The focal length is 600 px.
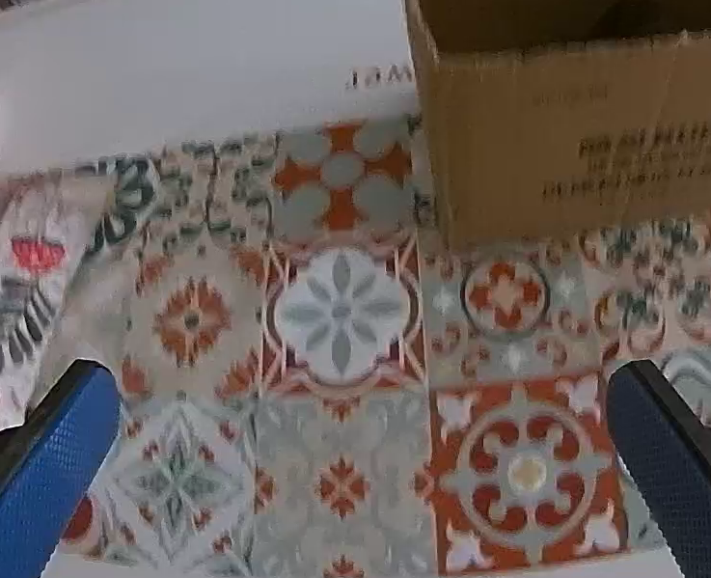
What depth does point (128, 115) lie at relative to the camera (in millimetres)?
458

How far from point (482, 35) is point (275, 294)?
218 millimetres

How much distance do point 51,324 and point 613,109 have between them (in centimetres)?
34.5

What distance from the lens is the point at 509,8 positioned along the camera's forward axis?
1.130 ft

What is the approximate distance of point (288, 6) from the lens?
19.17 inches

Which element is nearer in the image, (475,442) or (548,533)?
(548,533)

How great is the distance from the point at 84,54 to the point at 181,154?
0.704 ft

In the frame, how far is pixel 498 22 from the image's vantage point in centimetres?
35.6

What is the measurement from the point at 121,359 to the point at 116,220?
11.1 cm

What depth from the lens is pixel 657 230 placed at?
324 millimetres

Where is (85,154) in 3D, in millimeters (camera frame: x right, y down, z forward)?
(-225, -105, 447)

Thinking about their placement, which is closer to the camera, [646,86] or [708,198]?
[646,86]

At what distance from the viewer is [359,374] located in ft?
1.060

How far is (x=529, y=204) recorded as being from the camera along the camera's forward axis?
0.298 meters

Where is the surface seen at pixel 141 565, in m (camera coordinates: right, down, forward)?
(-0.118, 0.159, 0.293)

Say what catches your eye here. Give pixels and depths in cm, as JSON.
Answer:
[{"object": "patterned runner", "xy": [350, 315], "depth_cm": 34.1}]

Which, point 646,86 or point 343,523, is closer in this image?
point 646,86

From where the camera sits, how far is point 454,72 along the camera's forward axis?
0.213 metres
